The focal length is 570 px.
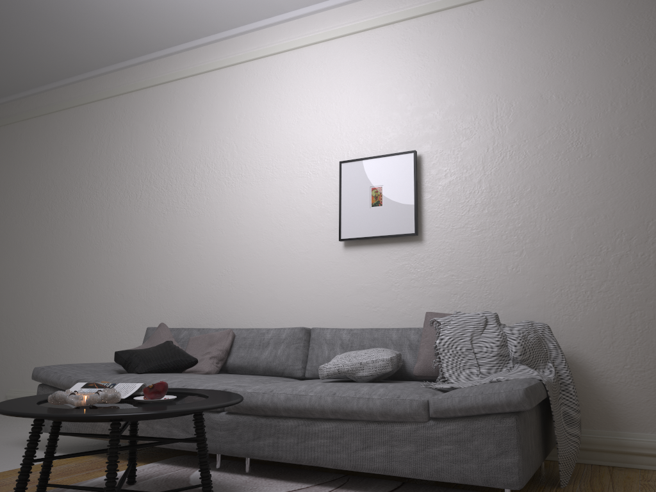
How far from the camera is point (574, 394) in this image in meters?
2.91

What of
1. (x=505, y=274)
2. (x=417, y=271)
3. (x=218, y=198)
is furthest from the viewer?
(x=218, y=198)

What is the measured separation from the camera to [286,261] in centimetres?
421

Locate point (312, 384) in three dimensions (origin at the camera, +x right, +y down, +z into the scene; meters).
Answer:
(-0.19, 0.70, 2.86)

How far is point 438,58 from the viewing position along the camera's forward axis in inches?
153

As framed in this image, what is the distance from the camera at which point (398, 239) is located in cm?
383

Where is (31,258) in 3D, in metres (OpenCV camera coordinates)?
(-3.14, 0.12, 5.57)

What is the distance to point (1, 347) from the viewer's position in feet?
18.4

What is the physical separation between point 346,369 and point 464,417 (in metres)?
0.77

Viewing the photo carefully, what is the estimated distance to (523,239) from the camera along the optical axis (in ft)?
11.3

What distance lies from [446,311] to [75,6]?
3.64m

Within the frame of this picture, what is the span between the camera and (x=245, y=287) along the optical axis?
435cm

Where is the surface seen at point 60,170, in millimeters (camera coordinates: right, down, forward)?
(-2839, -743, 5553)

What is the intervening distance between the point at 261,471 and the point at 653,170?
2.68m

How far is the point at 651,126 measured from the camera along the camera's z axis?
10.6 ft

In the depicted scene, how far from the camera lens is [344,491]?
8.29ft

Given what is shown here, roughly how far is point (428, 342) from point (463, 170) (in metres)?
1.20

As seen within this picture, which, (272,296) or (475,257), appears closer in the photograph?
(475,257)

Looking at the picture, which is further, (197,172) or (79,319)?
(79,319)

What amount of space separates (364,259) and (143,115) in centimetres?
263

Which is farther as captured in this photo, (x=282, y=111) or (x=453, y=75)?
(x=282, y=111)

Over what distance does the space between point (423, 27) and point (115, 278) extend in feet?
10.9

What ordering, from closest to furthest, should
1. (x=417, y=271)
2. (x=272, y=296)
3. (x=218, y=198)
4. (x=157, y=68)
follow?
(x=417, y=271)
(x=272, y=296)
(x=218, y=198)
(x=157, y=68)
